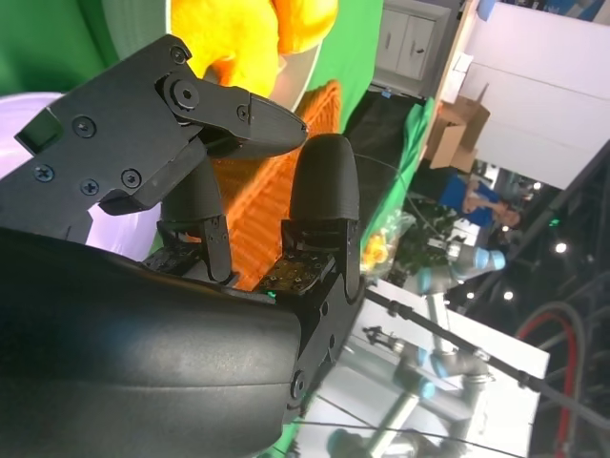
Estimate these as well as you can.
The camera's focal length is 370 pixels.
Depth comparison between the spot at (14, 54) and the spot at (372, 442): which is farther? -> The spot at (372, 442)
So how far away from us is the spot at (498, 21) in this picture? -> 6.9 feet
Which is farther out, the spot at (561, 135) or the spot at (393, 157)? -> The spot at (561, 135)
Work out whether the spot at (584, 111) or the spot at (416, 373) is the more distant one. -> The spot at (584, 111)
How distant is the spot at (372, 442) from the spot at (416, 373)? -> 1.0 feet
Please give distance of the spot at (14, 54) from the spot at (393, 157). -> 3.8 feet
